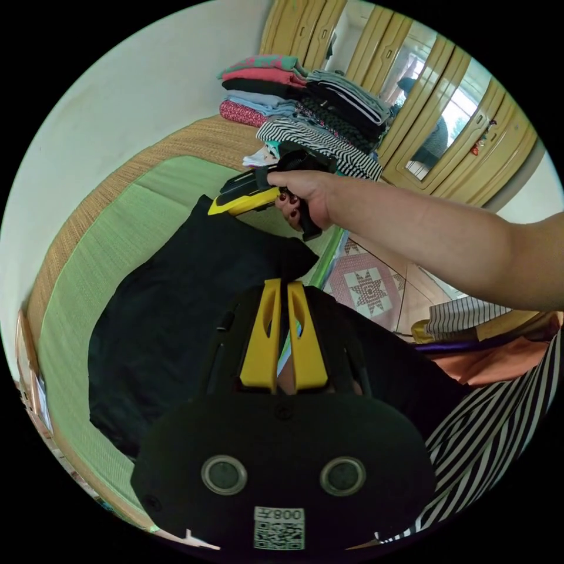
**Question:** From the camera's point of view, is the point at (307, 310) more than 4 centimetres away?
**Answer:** yes

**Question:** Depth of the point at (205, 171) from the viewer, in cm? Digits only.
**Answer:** 36.9

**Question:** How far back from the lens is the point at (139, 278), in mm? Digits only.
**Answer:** 226

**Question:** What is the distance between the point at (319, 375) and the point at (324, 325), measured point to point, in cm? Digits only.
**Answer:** 2.9

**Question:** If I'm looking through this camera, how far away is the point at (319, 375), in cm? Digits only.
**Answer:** 6.4

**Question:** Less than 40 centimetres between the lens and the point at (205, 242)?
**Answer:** yes

